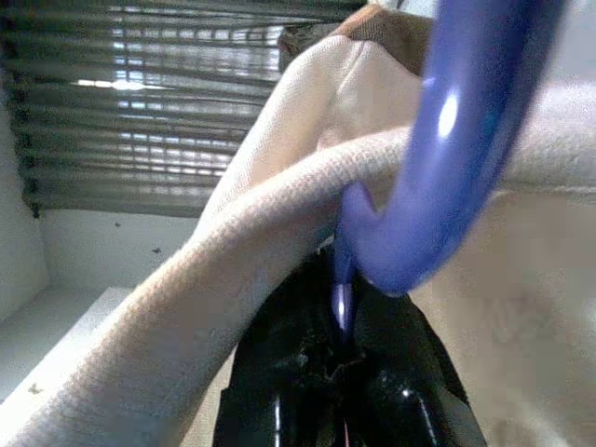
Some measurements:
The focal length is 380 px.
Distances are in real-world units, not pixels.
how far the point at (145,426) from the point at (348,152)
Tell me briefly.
Just about 5.9 cm.
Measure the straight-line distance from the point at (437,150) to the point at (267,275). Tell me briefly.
I'd say 3.5 cm.
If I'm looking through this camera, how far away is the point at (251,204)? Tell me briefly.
6.2 cm from the camera.
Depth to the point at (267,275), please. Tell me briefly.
The point at (267,275) sits about 6.7 cm away.
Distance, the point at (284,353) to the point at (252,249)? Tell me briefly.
1.8 cm or so.
